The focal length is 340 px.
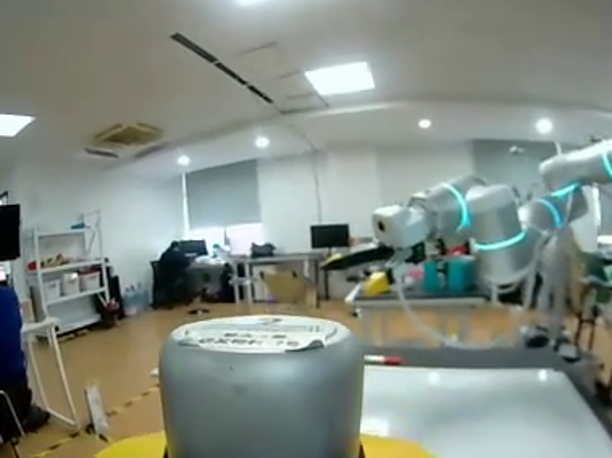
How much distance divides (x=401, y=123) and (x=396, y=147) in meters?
0.70

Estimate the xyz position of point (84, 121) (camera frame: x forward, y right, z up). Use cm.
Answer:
(312.1, -238.8, 132.2)

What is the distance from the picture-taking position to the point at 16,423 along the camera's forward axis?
0.85 meters

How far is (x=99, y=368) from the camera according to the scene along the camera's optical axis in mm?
2591

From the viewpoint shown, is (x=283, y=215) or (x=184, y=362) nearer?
(x=184, y=362)

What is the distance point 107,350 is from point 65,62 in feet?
9.68

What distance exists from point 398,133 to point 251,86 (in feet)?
7.97

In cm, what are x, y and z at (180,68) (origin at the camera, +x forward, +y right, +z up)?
(264.4, -104.7, 146.5)

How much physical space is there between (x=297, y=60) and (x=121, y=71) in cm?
152.9

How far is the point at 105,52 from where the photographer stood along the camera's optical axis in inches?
81.22

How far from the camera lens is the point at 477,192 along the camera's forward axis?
58.3 centimetres

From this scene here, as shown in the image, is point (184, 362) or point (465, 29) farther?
point (465, 29)

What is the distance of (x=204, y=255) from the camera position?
5589 millimetres

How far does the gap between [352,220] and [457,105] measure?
2366mm

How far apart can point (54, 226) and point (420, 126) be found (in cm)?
528.6

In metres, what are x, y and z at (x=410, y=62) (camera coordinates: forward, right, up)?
(2.877, 1.008, 1.615)

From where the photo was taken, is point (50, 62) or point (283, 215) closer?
point (50, 62)

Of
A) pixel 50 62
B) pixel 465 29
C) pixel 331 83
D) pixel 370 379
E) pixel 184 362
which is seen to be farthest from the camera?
pixel 331 83

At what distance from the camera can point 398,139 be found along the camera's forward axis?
5029mm

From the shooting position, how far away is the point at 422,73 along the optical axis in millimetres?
3092

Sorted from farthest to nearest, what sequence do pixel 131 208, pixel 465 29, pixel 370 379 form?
pixel 131 208, pixel 465 29, pixel 370 379

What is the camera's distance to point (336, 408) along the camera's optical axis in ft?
0.23

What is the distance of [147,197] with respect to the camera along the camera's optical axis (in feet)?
17.56
